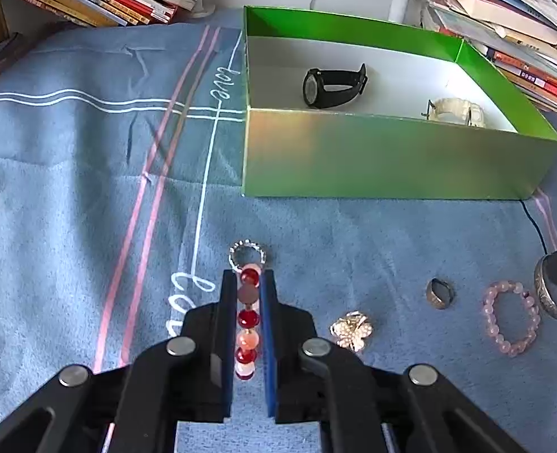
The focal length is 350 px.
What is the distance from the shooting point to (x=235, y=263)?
206mm

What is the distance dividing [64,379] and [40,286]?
153 millimetres

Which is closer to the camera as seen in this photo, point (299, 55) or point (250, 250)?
point (250, 250)

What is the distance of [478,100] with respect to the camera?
1.107 ft

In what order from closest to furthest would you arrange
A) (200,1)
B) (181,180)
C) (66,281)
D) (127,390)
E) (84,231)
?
(127,390) → (66,281) → (84,231) → (181,180) → (200,1)

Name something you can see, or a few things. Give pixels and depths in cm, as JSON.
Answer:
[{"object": "blue bed sheet", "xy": [48, 201], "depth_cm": 21.7}]

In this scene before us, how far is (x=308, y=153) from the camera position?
21.1 cm

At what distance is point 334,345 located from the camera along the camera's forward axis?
8.3 cm

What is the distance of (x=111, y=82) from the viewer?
32.1 cm

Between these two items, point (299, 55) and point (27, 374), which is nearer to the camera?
point (27, 374)

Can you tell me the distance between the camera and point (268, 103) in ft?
1.024

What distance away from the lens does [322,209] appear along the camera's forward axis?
242mm

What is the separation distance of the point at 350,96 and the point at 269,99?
8.3cm

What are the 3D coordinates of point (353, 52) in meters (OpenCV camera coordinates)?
(0.090, -0.195, 0.354)

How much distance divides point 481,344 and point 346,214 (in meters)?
0.133

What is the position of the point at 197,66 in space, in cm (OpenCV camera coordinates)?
(-8.9, -17.9, 35.3)

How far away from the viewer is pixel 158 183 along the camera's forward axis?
0.788 feet

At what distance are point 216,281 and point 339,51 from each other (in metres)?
0.295
